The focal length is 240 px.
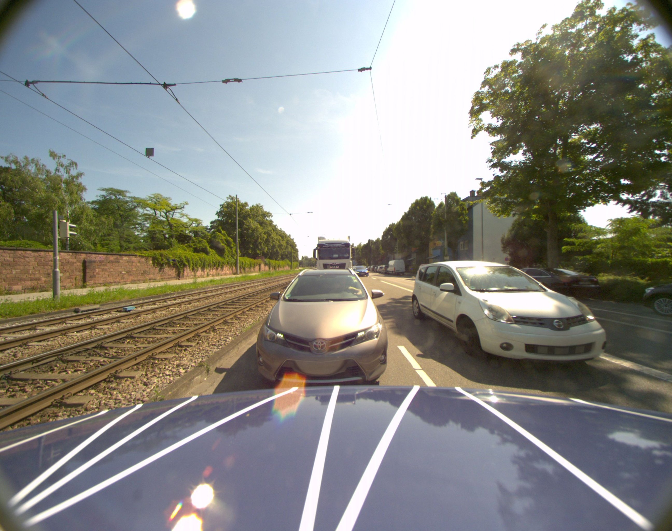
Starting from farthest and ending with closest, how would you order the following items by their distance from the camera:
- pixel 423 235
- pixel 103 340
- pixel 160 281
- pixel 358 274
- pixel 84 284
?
pixel 423 235, pixel 358 274, pixel 160 281, pixel 84 284, pixel 103 340

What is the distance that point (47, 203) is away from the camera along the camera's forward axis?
2460cm

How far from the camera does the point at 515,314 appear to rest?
3.78 metres

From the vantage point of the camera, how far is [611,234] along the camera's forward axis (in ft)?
50.1

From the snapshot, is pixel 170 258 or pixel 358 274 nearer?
pixel 170 258

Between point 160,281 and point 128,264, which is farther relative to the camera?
point 160,281

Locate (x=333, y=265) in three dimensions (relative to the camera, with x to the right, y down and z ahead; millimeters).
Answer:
(-281, -145, 16116)

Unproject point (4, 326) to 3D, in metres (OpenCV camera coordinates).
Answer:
(-8.58, 1.49, 6.08)

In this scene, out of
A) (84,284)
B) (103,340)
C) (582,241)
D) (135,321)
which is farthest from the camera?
(582,241)

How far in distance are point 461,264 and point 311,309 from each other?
1403 inches

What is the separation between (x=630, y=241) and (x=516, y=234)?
6.55m

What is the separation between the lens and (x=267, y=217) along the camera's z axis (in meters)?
62.4

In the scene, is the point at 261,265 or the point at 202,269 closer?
the point at 202,269

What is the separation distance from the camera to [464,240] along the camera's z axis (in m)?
33.3

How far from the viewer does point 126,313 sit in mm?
8129

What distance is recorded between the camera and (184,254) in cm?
2226

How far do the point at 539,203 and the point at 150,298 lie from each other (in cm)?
2207

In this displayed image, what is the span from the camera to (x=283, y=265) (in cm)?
7116

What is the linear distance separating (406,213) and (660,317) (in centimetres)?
3674

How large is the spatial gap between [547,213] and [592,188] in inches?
86.5

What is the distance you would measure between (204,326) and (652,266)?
2104cm

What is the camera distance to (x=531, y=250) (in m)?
19.1

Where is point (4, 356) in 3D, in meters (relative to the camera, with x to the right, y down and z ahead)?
(-6.26, 1.67, 4.43)
